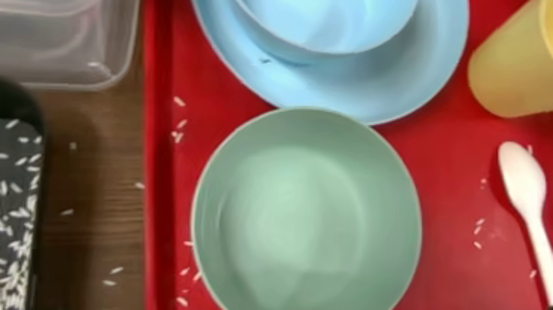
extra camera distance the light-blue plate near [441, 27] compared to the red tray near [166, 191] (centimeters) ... 5
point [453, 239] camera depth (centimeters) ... 31
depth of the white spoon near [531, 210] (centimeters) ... 32
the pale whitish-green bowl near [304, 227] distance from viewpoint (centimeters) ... 28
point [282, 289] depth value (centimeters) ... 27
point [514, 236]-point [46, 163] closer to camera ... point [46, 163]
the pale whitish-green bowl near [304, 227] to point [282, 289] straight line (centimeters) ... 4
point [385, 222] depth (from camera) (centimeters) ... 27
